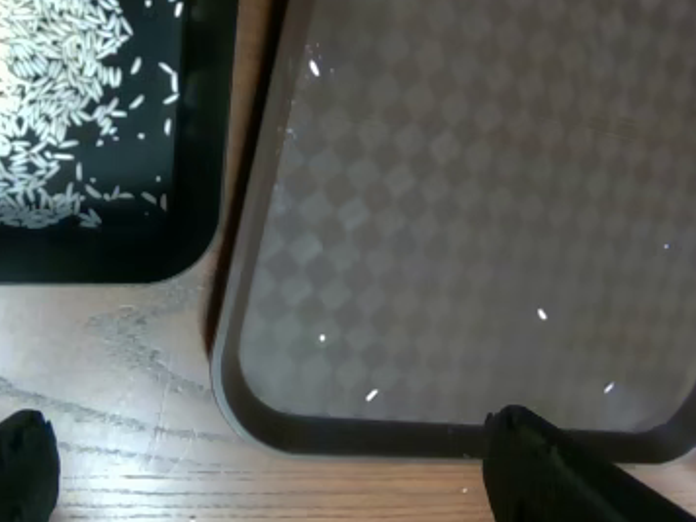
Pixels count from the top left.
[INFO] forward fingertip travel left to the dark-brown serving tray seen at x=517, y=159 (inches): 7.7
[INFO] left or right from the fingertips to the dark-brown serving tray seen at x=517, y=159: right
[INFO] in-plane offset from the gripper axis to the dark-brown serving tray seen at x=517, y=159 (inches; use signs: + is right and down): (4.4, 1.1)
